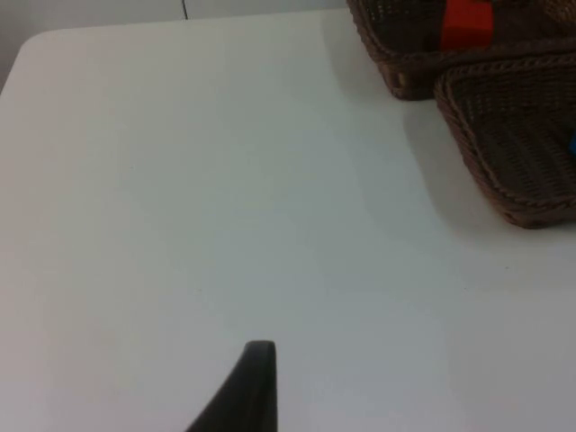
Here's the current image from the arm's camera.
Seen from the camera, the red cube seen at (468, 22) lies further off than the spot at (134, 318) by about 5.3 inches.
In this image, the depth of the spot at (220, 95) is roughly 25.1 inches.
The actual distance between the spot at (400, 143) and the red cube seen at (468, 22) is close to 5.8 inches.
The spot at (400, 143) has a depth from the camera of 22.7 inches.
Comparing the spot at (440, 335) and the spot at (208, 99), the smaller distance from the camera belongs to the spot at (440, 335).
